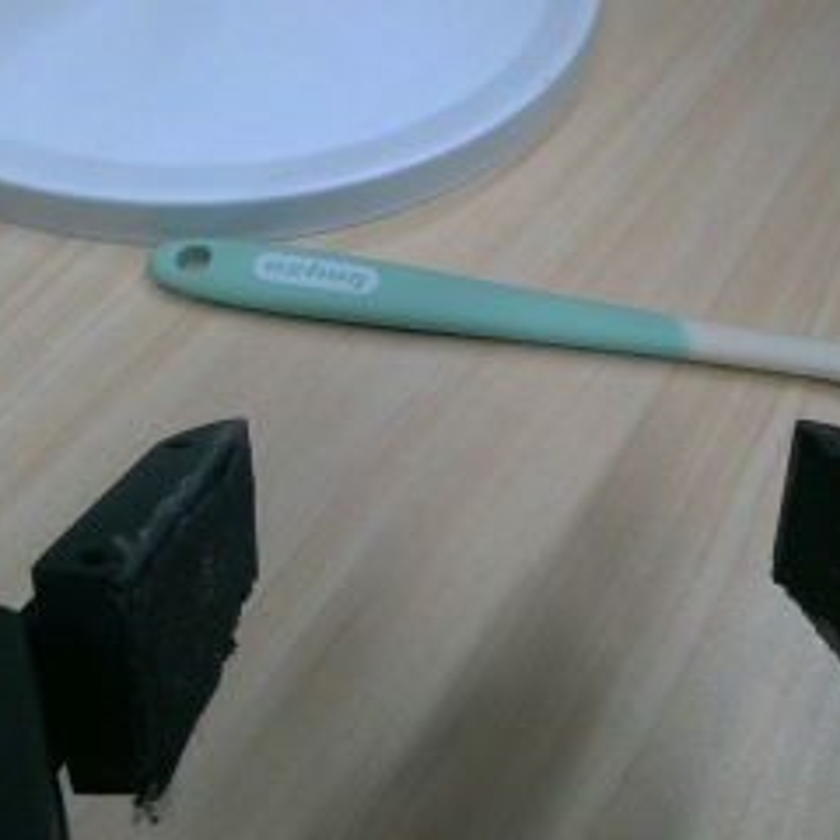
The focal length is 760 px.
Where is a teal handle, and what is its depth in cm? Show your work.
Pixel: (253, 274)
Opposite edges: (151, 260), (684, 340)
Apparent size = √((684 - 151)² + (340 - 260)²) = 539 px
Real size ≈ 10.8 cm
Distance = focal length × real size / apparent size = 760 × 10.8 / 539 = 15.2 cm
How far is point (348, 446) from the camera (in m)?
0.142
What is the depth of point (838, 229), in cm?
18.2
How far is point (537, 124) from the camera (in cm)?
18.3
